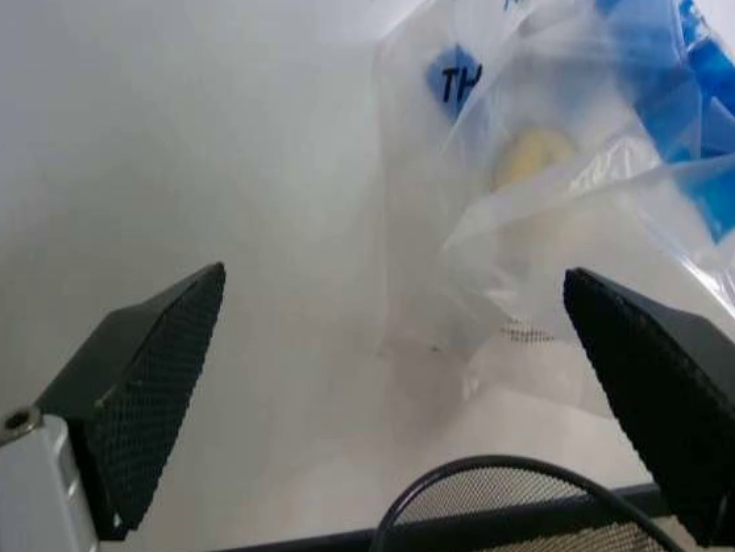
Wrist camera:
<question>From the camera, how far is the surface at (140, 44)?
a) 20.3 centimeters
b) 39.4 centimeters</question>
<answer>b)</answer>
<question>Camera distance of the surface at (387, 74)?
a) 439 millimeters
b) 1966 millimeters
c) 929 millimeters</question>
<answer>a)</answer>
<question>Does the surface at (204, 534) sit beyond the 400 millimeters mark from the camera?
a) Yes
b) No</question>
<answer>a)</answer>
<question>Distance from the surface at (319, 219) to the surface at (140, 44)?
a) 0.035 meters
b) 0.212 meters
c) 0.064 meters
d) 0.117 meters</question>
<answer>b)</answer>
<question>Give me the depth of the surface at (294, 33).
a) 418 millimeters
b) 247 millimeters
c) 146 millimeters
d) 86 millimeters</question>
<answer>a)</answer>
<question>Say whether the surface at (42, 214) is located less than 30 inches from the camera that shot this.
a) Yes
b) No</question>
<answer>a)</answer>
